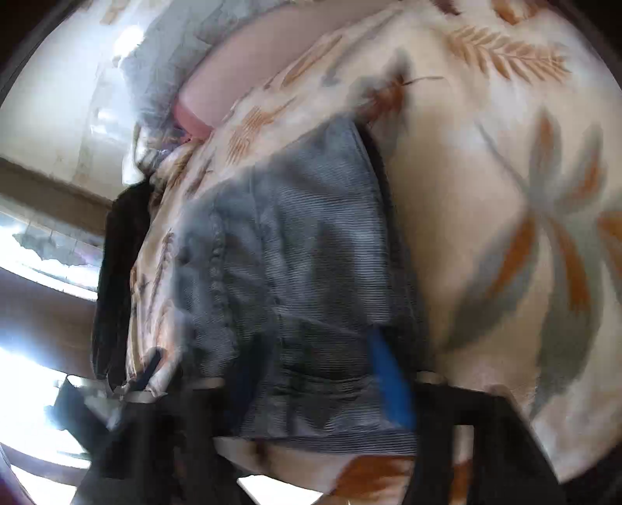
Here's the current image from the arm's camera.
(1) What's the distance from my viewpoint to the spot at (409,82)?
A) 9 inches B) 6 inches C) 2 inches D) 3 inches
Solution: B)
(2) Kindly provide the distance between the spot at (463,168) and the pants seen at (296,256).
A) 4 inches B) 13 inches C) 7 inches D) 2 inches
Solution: A)
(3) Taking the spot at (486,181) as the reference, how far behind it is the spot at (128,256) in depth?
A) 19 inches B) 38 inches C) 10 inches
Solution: A)
